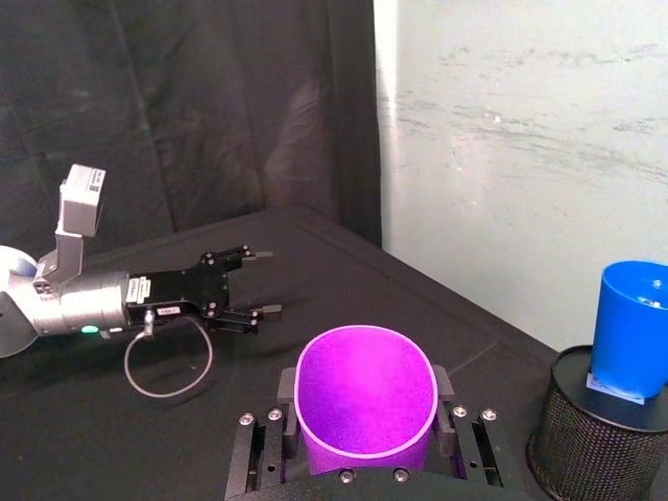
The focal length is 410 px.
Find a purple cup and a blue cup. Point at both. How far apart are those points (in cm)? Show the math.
Purple cup: pixel (365, 383), depth ~ 16.8 cm
Blue cup: pixel (629, 355), depth ~ 26.9 cm
Difference across the image ~ 18.3 cm
Depth difference = 26.9 - 16.8 = 10.1 cm
Distance = sqrt(difference across the image**2 + depth difference**2) = sqrt(18.3**2 + 10.1**2) = 20.9 cm
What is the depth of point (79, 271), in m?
0.356
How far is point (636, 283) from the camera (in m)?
0.297
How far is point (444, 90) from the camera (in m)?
0.841
